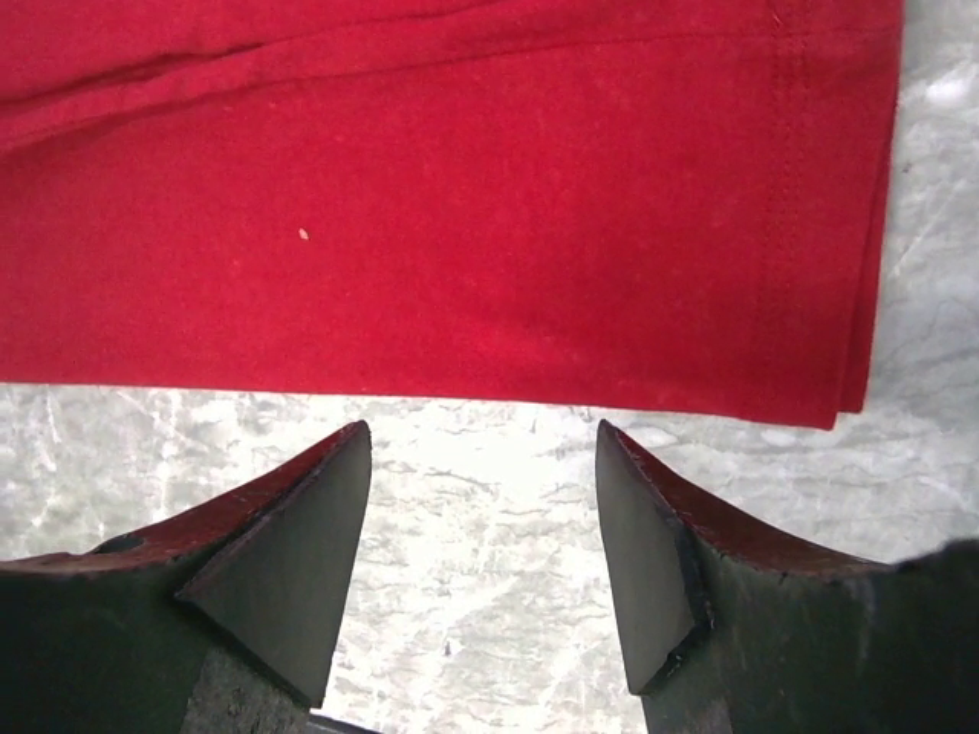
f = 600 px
**What's the approach-axis offset to the red cloth at (597, 202) from the fingertips?
1. 7 centimeters 2. 4 centimeters**
1. 7 centimeters

**How far should you strafe to line up with the red cloth at (597, 202)?
1. right: 3 centimeters 2. left: 3 centimeters**
1. right: 3 centimeters

